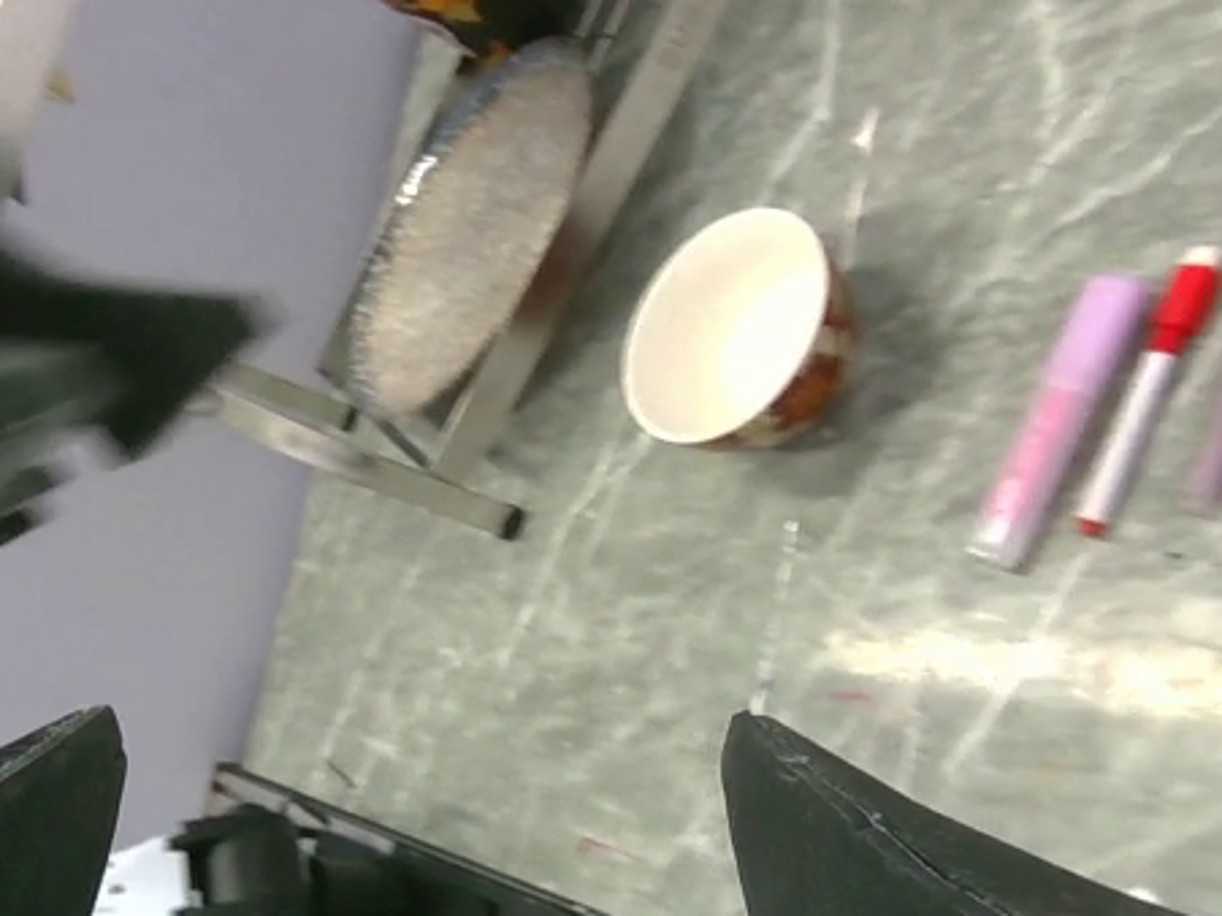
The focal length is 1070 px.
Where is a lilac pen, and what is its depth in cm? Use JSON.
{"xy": [1104, 326], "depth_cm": 40.6}
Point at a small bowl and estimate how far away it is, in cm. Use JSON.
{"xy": [743, 326], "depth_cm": 54.4}
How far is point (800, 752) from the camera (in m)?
0.12
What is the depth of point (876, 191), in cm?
52.5
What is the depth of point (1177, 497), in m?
0.39
